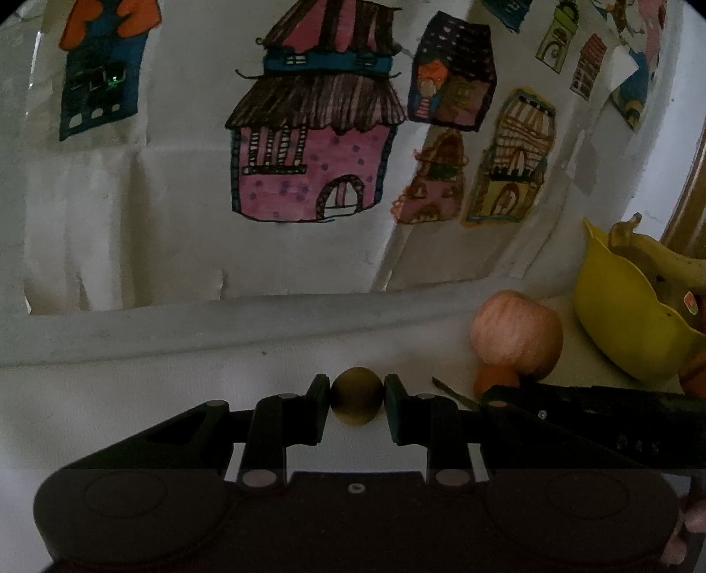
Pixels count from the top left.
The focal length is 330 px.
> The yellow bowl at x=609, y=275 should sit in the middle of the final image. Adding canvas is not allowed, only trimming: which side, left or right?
Left
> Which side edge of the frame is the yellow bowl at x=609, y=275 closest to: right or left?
Right
